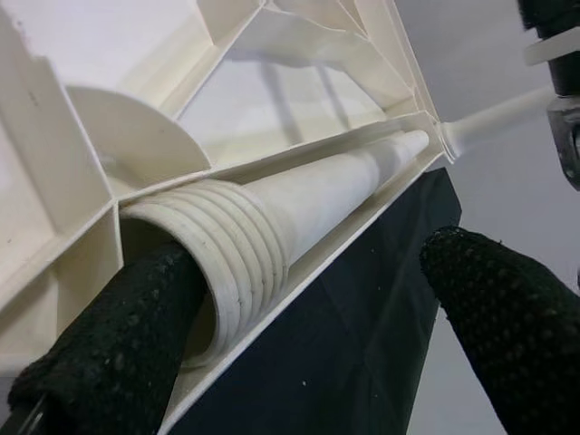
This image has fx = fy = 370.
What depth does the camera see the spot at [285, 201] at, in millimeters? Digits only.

121

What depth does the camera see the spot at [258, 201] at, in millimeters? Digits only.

99

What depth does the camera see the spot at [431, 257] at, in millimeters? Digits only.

98

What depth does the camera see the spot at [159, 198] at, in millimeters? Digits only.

85

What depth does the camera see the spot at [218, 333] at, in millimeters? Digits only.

81

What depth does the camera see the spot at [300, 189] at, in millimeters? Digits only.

136

